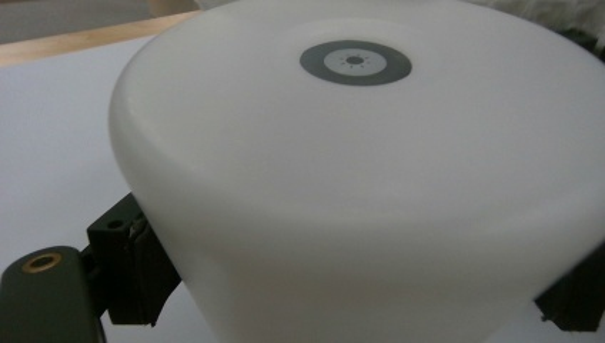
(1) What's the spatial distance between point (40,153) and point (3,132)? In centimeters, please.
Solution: 3.8
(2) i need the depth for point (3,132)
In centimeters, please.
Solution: 22.2
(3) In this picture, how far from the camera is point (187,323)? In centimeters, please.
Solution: 15.3
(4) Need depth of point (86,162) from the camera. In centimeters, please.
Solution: 21.5
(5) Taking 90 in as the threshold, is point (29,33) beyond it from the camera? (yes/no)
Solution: No.
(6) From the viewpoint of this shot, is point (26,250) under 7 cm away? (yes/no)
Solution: No.
